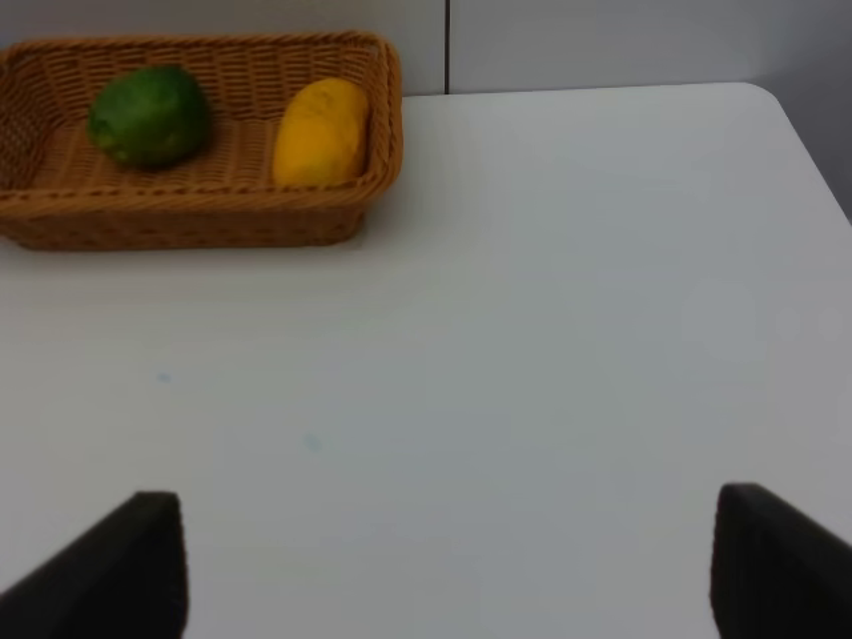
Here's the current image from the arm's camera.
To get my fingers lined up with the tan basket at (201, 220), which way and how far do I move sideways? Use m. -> left: 0.142 metres
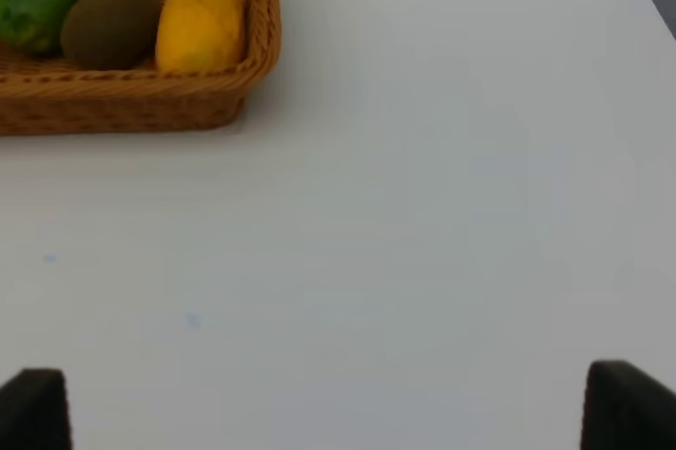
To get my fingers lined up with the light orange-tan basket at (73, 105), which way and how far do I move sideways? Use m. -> left: 0.150 metres
